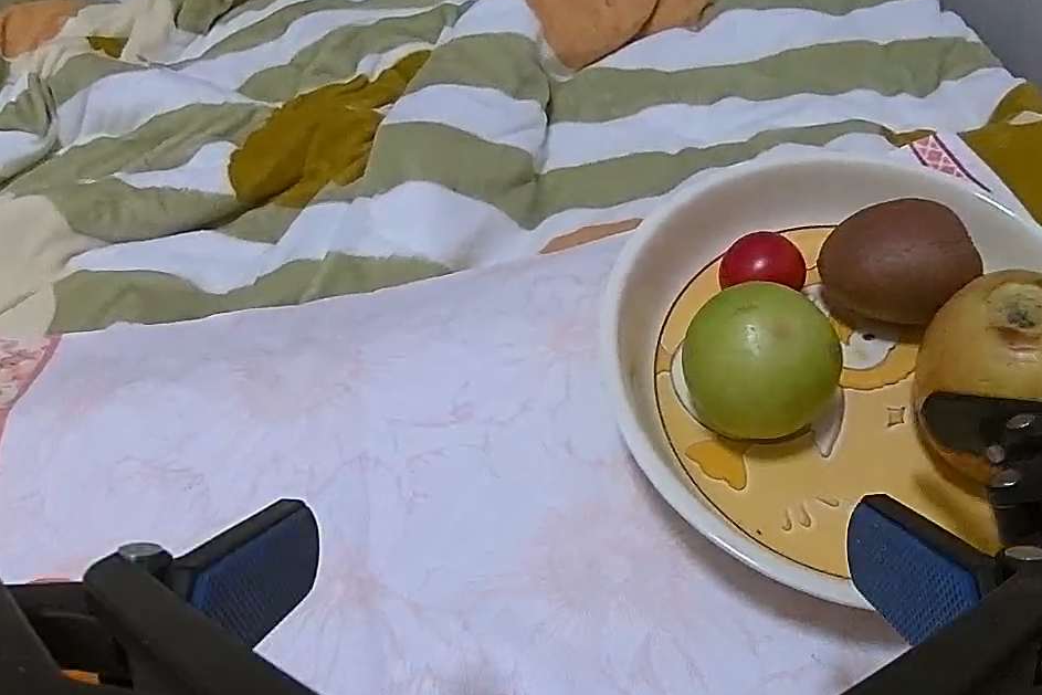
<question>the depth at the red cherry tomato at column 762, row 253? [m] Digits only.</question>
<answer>0.302</answer>
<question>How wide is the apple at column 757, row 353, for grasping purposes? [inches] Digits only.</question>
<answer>2.0</answer>
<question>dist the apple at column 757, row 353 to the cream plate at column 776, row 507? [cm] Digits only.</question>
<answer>5.3</answer>
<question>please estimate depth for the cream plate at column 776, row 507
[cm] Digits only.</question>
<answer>26.0</answer>
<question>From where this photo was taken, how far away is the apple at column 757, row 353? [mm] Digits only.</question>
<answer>250</answer>
